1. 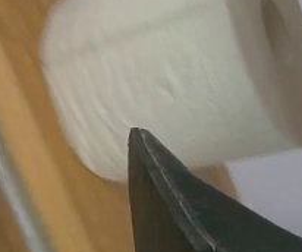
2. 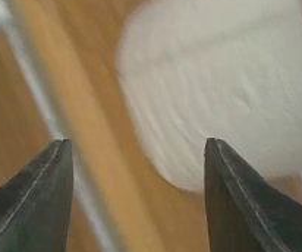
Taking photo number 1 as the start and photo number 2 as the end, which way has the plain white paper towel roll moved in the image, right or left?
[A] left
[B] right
[B] right
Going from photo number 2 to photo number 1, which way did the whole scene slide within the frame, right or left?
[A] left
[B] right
[A] left
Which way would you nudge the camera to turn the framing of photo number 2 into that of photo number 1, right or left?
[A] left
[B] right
[B] right
